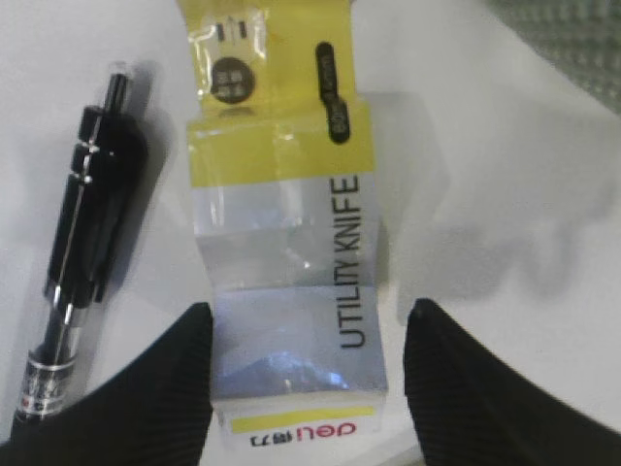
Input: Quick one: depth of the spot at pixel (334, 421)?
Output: roughly 0.115 m
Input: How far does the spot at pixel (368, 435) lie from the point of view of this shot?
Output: roughly 0.145 m
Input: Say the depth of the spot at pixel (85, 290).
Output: roughly 0.120 m
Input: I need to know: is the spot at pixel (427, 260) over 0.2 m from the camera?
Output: nope
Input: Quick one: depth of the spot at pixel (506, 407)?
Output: roughly 0.073 m
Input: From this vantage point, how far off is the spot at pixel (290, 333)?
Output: roughly 0.108 m
